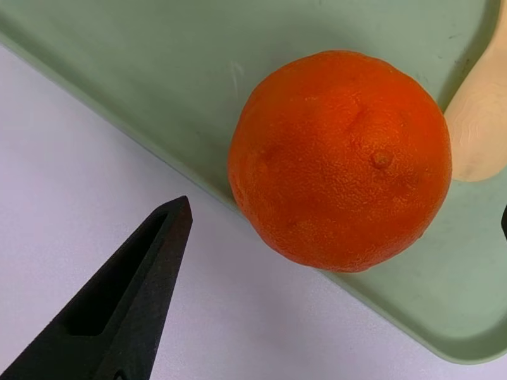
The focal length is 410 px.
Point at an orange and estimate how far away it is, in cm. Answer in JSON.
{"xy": [341, 165], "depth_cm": 10.9}
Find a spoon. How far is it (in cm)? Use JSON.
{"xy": [485, 114], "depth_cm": 17.9}
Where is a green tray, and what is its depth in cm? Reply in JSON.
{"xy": [164, 61], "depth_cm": 16.5}
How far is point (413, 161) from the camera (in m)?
0.114
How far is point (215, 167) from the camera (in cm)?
17.6
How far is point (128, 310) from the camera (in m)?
0.078
